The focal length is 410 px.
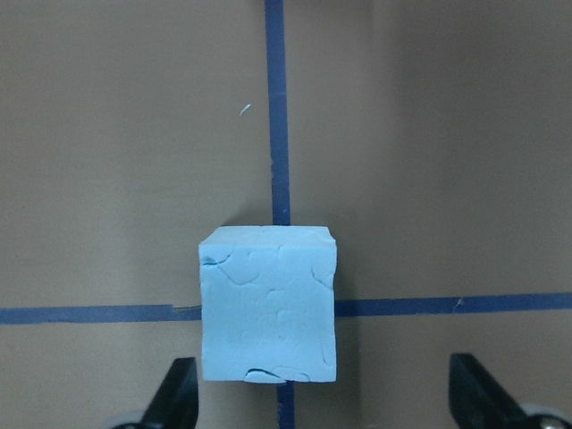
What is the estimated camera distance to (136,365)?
0.245 metres

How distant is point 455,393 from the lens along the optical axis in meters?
0.140

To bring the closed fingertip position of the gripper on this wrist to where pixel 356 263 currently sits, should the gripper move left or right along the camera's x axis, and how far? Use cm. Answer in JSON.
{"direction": "right", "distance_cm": 2.6}

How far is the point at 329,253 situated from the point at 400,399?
0.128 meters

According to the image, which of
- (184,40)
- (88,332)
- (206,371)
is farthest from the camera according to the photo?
(88,332)

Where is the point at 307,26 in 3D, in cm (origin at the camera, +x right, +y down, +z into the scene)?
(1.0, -10.1, 22.1)

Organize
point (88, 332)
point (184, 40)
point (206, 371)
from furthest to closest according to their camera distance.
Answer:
point (88, 332), point (184, 40), point (206, 371)

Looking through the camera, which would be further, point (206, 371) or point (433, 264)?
point (433, 264)

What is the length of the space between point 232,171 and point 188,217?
3.7cm

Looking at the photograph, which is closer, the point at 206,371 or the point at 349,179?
the point at 206,371

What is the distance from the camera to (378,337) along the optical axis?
9.54 inches

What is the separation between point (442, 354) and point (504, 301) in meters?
0.047

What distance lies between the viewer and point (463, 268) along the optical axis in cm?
23.7

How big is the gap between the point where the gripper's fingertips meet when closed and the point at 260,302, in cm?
3.7

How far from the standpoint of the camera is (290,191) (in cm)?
23.2

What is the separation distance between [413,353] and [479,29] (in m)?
0.184

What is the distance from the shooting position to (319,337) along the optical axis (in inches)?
7.05

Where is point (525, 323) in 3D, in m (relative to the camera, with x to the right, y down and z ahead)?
(0.138, 0.063, 0.241)

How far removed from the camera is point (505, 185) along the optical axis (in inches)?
9.10

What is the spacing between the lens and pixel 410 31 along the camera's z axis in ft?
0.726

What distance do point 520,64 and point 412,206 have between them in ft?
0.311

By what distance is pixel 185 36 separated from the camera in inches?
8.75

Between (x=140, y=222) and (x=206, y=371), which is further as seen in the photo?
(x=140, y=222)

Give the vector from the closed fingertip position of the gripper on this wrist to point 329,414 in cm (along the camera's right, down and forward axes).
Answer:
(1.2, 6.1, 8.8)

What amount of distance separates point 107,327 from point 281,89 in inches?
6.67

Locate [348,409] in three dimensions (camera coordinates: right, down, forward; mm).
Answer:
(36, 116, 248)

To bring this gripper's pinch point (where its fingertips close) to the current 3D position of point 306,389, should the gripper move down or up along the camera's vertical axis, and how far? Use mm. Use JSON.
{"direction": "down", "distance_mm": 46}
